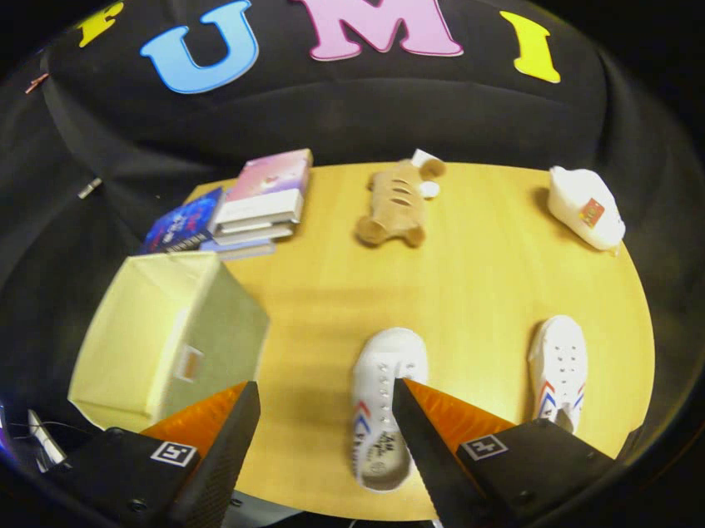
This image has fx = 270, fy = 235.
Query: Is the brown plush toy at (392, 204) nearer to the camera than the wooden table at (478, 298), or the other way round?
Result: The wooden table
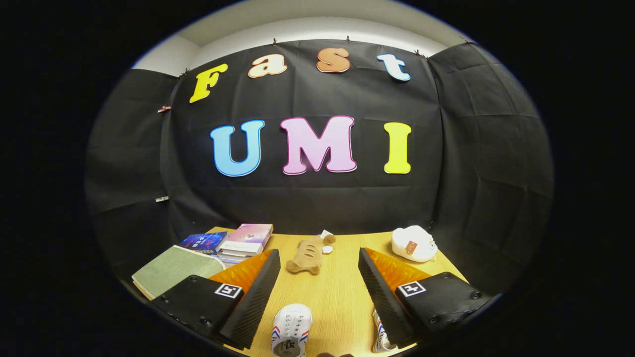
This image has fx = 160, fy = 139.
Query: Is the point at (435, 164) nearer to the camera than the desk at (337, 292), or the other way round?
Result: The desk at (337, 292)
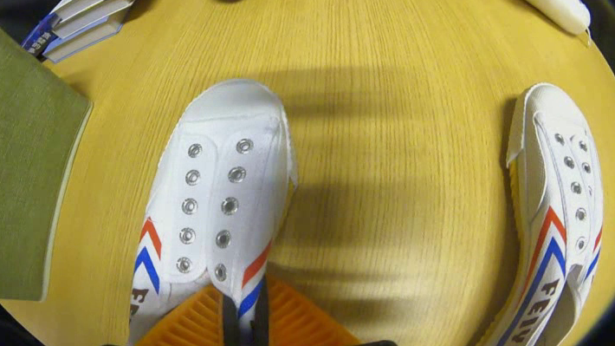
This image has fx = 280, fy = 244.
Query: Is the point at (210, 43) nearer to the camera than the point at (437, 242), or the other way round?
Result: The point at (437, 242)
